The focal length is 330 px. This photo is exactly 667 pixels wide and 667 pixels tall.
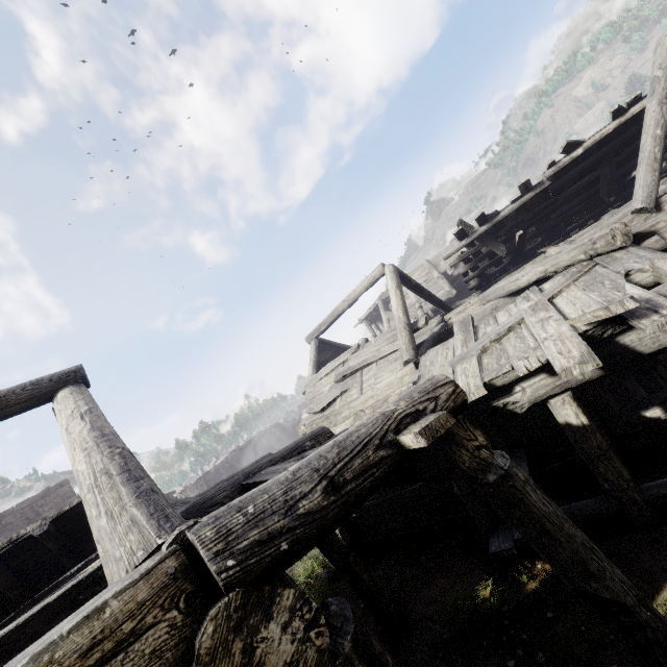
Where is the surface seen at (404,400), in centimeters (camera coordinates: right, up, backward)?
(59, -56, -277)

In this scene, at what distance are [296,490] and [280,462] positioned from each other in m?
2.40

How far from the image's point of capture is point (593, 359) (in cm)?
434

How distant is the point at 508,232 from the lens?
12.7m

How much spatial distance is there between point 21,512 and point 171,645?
26133 mm

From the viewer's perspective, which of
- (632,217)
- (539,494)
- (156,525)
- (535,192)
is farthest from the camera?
(535,192)

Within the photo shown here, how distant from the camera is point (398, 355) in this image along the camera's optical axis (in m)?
9.61

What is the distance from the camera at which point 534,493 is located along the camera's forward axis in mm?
2889

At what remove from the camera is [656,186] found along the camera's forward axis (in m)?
7.82

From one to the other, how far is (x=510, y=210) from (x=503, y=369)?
8.39 meters

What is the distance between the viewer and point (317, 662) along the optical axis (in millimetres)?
1533

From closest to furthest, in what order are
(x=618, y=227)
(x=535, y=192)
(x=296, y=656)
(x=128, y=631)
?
(x=128, y=631), (x=296, y=656), (x=618, y=227), (x=535, y=192)

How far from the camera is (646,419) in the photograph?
21.9 ft

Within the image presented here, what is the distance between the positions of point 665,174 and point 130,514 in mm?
17983

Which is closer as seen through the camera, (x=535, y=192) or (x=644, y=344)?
(x=644, y=344)

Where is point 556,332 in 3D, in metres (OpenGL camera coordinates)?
(3.45, 0.01, -5.16)

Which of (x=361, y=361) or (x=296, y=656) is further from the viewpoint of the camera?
(x=361, y=361)

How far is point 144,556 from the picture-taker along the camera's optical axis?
1.73 metres

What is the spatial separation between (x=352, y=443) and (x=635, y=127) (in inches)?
538

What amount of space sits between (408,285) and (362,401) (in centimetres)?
598

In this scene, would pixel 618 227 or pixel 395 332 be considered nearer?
pixel 618 227

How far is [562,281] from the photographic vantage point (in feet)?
21.4

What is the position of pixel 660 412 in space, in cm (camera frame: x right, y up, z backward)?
(644, -155, -657)
